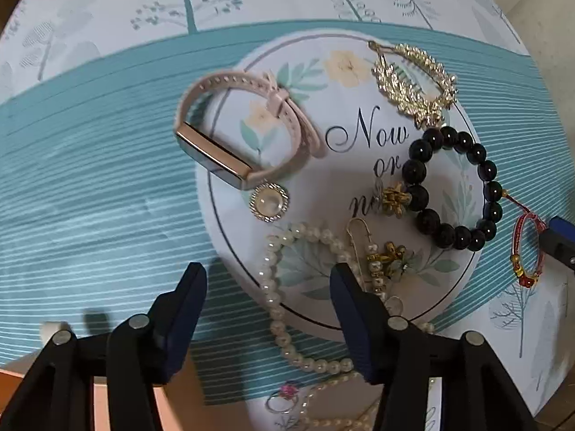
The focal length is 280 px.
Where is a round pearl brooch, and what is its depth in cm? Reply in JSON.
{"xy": [269, 202], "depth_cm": 14.3}
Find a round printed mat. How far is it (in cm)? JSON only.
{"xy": [338, 174], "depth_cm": 14.9}
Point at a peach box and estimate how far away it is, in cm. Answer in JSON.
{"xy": [178, 429], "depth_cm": 7.5}
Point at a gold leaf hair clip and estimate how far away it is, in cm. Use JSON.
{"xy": [414, 80], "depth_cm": 16.7}
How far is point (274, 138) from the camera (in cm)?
15.0
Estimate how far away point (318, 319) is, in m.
0.134
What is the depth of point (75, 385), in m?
0.049
